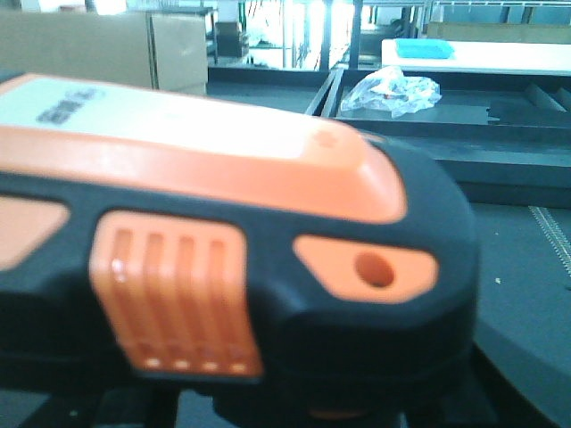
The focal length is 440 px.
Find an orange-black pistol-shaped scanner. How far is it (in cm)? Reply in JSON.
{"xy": [224, 259], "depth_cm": 5.7}
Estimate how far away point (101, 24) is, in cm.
80.5
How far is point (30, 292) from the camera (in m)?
0.053
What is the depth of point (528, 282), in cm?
60.5
